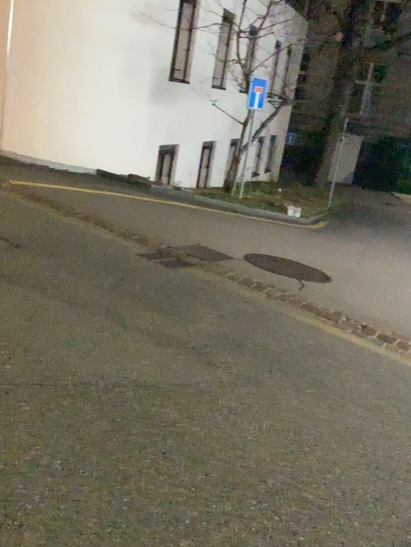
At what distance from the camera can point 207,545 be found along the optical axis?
2.35 meters

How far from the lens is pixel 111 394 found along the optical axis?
331cm

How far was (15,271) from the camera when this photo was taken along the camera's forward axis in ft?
15.5

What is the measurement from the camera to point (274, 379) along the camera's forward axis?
12.8 ft

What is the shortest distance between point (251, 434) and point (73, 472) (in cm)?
97

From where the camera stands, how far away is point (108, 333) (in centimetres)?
404

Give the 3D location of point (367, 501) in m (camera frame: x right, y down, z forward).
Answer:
(0.74, 1.04, 2.81)

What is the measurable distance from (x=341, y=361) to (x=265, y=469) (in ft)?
5.63

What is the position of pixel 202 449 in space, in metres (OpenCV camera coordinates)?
(-0.02, 0.84, 2.96)

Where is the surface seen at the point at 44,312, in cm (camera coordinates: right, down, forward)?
(-106, 26, 412)

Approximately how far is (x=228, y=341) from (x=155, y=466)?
1648 millimetres

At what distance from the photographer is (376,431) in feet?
11.4

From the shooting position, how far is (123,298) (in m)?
4.71

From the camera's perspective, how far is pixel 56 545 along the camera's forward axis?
2.20 meters

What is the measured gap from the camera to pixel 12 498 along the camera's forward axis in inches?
93.9
